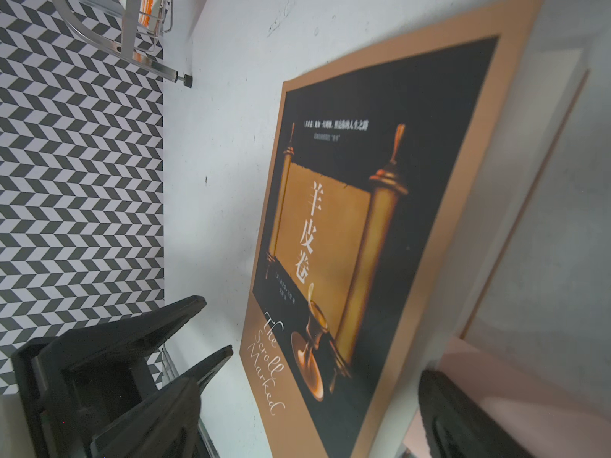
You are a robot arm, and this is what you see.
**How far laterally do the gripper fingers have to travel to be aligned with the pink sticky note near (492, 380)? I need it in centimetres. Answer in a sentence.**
The side-to-side move that centers the gripper on the pink sticky note near (492, 380) is 7.2 centimeters right.

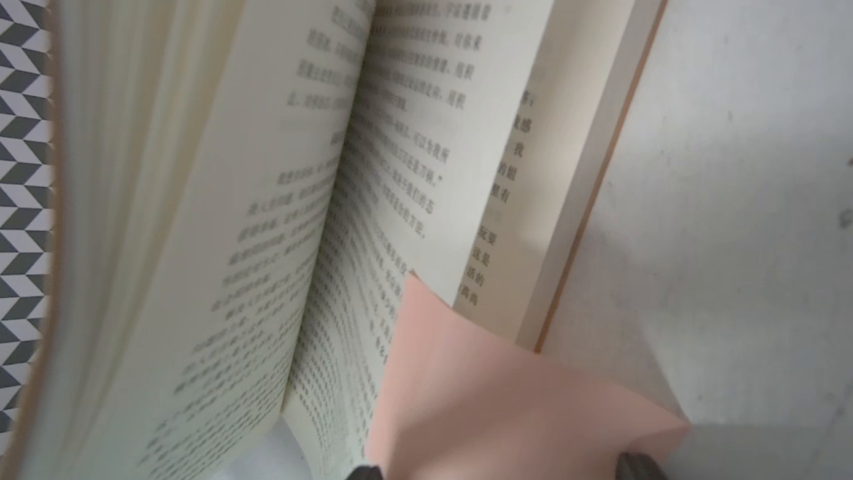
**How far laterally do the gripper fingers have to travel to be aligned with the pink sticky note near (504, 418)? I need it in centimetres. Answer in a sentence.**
The side-to-side move that centers the gripper on the pink sticky note near (504, 418) is 1.0 centimeters right.

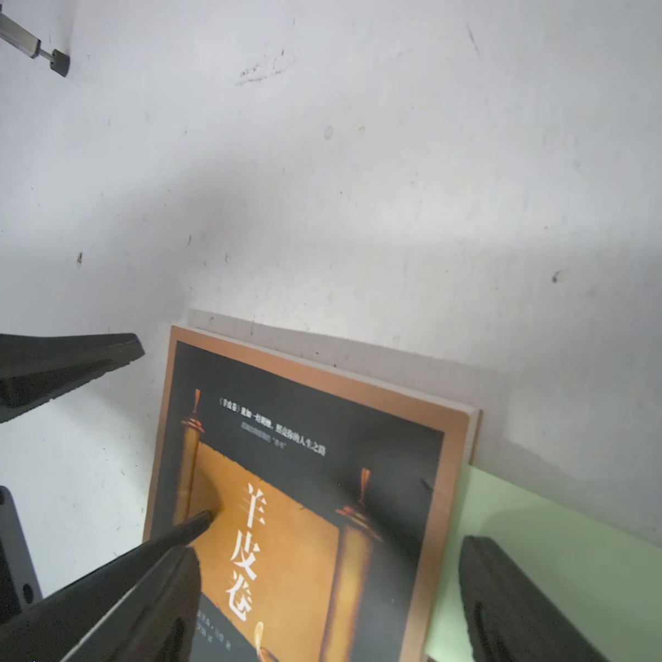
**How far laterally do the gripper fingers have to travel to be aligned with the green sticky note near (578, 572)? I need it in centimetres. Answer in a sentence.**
The side-to-side move that centers the gripper on the green sticky note near (578, 572) is 7.3 centimeters right.

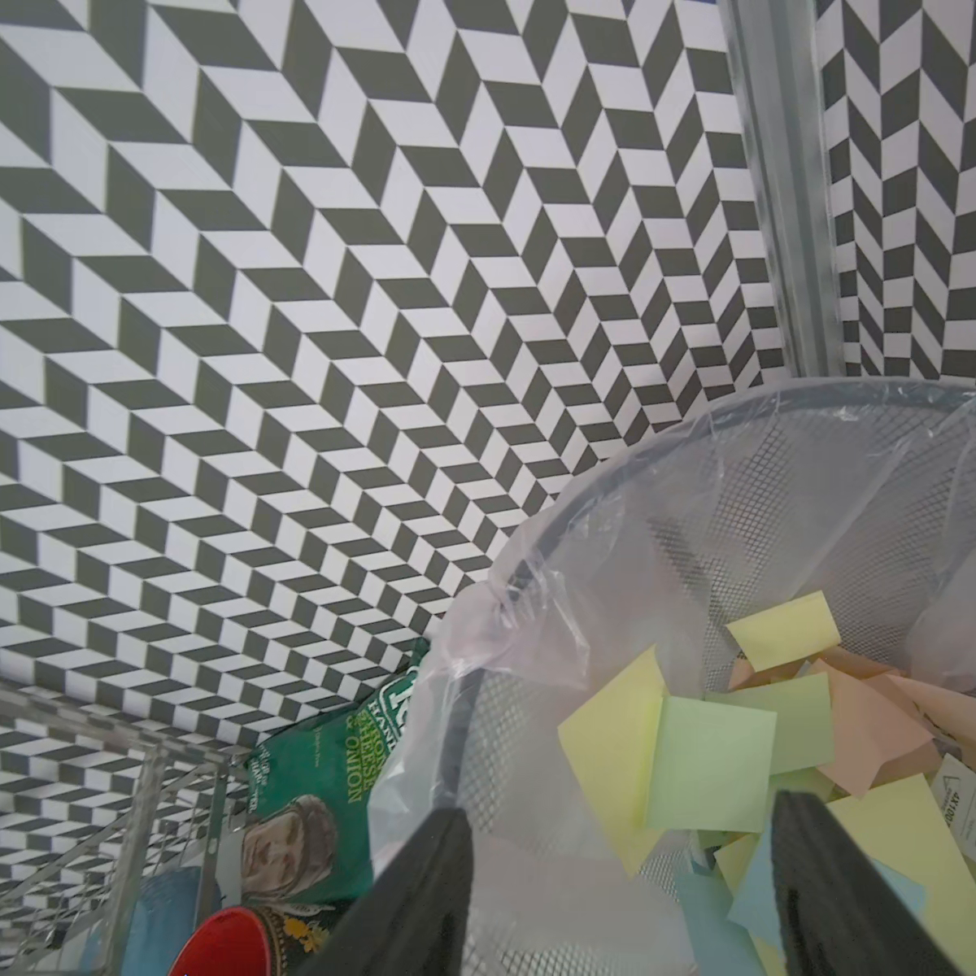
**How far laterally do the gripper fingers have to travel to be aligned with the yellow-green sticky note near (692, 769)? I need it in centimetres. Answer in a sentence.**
The side-to-side move that centers the gripper on the yellow-green sticky note near (692, 769) is 5.3 centimeters right.

